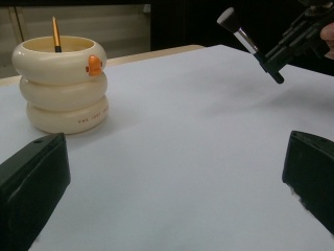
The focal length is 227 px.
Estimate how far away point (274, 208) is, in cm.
20.9
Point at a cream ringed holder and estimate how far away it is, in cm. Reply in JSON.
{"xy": [62, 87], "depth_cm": 24.6}
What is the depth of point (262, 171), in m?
0.249
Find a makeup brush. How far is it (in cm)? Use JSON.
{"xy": [240, 31], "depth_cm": 33.4}
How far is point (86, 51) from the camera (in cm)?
24.5
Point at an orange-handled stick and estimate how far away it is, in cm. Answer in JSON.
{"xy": [57, 33], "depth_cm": 28.5}
